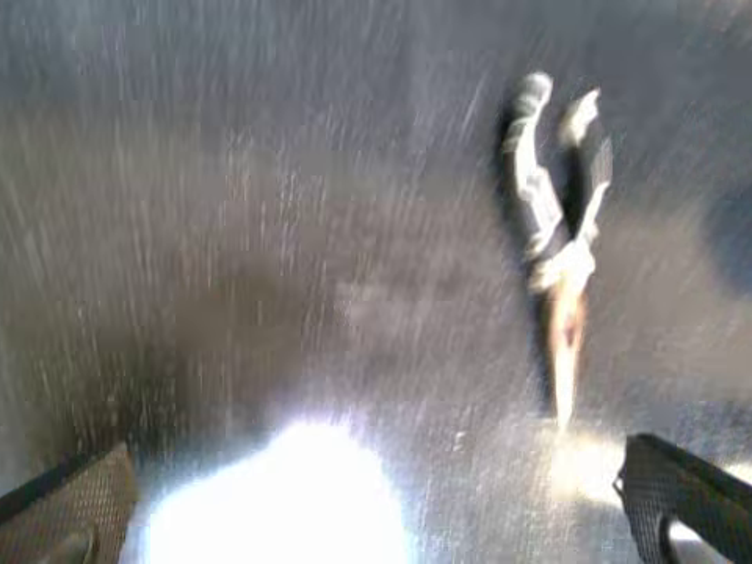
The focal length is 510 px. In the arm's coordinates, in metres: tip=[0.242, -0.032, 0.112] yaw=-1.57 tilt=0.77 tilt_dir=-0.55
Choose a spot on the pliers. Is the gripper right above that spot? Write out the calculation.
Pliers: at (558, 235)
Where the gripper would land: (255, 418)
Offset right in the image ≈ 0.148 m
Offset up in the image ≈ 0.089 m
Image right, in the arm's axes = (cos(yaw), sin(yaw)) = (cos(-1.57), sin(-1.57)) = (0.001, -1.000)
Image up, in the arm's axes = (-sin(yaw), cos(yaw)) = (1.000, 0.001)
Move = offset right × image right + offset up × image up = 0.148 × (0.001, -1.000) + 0.089 × (1.000, 0.001) = (0.089, -0.148) m
Target = tip + move = (0.242, -0.032) + (0.089, -0.148) = (0.331, -0.180) m
Distance to move = √(0.089² + (-0.148)²) = 0.173 m
Lined up (within 0.02 m)? 0.173 ≥ 0.02, so no
